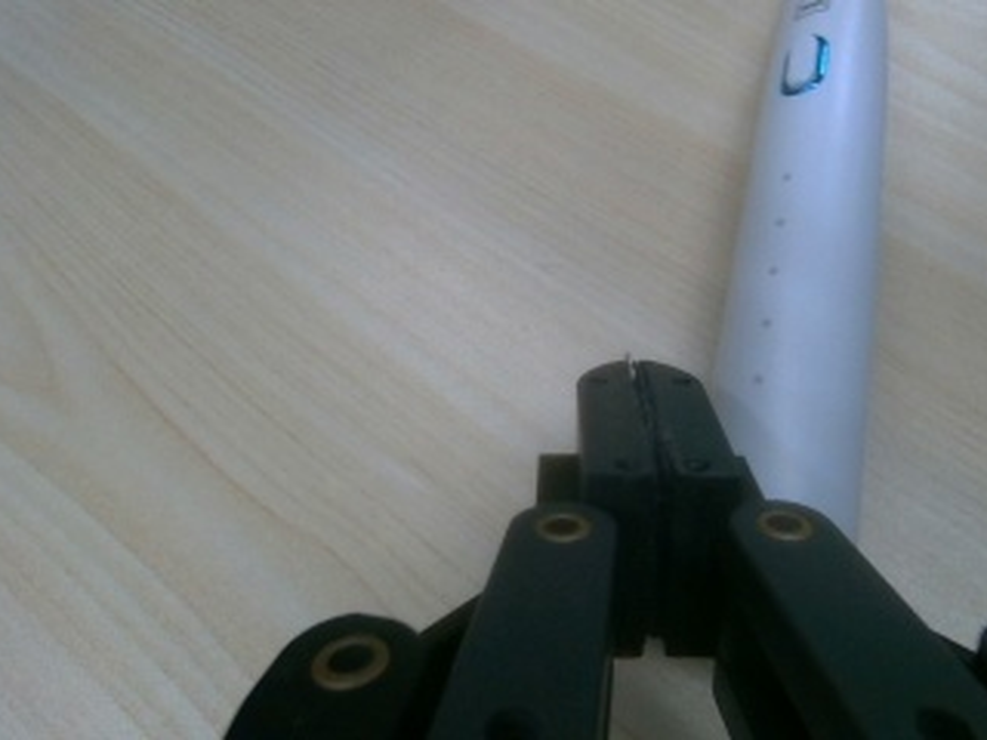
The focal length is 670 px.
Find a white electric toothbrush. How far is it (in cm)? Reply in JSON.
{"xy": [791, 377], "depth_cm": 9.3}
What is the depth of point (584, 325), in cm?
13.8
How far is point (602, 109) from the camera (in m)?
0.160
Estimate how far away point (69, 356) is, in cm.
14.1
